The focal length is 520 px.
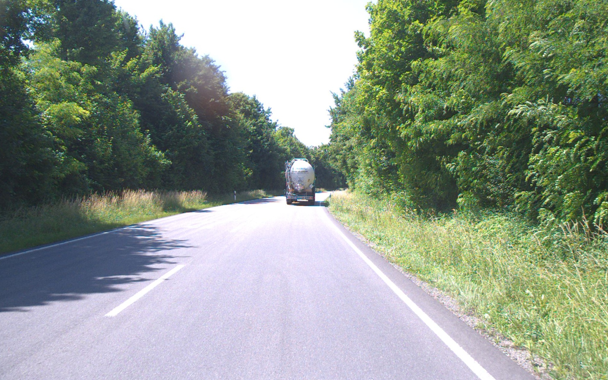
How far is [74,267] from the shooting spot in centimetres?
988

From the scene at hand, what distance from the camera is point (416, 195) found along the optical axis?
2488 centimetres

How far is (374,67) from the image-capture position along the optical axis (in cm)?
2134

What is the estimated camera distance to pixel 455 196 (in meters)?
20.5

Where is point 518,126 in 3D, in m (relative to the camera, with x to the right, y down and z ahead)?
(5.05, -1.43, 12.26)

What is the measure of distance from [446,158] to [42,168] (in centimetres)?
1647

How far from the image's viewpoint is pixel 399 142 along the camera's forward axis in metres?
21.2

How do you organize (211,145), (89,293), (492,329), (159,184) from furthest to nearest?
(211,145) > (159,184) > (89,293) > (492,329)

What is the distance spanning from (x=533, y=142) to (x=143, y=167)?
2658cm

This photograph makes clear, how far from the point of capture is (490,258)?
9412mm

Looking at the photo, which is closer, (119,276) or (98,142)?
(119,276)

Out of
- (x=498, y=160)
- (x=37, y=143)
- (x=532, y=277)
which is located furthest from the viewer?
(x=37, y=143)

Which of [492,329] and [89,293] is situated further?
[89,293]

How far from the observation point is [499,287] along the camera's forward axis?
8123mm

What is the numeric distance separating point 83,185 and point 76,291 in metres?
18.9

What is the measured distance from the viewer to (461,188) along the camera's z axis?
19.4 metres

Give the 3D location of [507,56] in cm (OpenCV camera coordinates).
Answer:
(504, -314, 1285)

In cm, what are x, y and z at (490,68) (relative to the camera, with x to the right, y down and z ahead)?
(522, -324, 1455)

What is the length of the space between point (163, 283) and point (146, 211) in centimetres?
1882

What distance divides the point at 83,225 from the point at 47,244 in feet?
15.5

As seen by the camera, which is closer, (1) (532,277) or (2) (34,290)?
(2) (34,290)

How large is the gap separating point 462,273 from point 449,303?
2494 mm

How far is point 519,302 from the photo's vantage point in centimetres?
737
